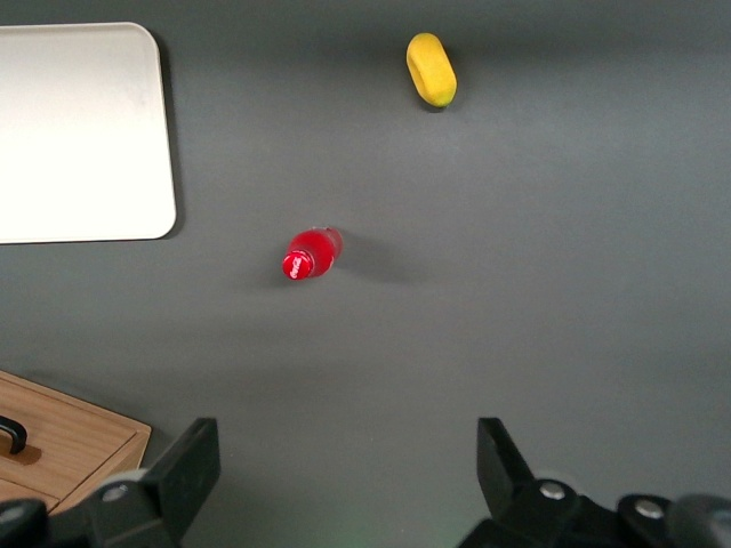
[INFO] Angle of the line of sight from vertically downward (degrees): 10
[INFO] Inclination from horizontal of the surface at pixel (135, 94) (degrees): 0
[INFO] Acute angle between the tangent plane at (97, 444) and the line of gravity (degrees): 2
